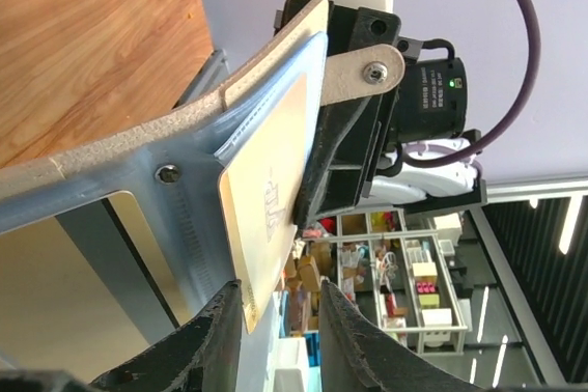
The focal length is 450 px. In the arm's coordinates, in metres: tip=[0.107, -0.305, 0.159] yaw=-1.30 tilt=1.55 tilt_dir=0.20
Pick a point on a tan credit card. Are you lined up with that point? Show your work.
Tan credit card: at (259, 180)
Spot straight below the gripper: (177, 299)
Error right in the image: about -0.035 m (measured parallel to the ground, though from here the point appears right of the landing spot)
Error up in the image: about 0.017 m
Image right, in the arm's axes = (cos(yaw), sin(yaw)) = (cos(-1.30), sin(-1.30)) = (0.267, -0.964)
Image up, in the arm's axes = (-sin(yaw), cos(yaw)) = (0.964, 0.267)
Move = error right * image right + error up * image up = -0.035 * (0.267, -0.964) + 0.017 * (0.964, 0.267) = (0.007, 0.038) m
New position = tip + move = (0.107, -0.305) + (0.007, 0.038) = (0.114, -0.267) m
Length of the move = sqrt(0.007^2 + 0.038^2) = 0.039 m
Lined up (within 0.02 m)? 0.039 >= 0.02, so no
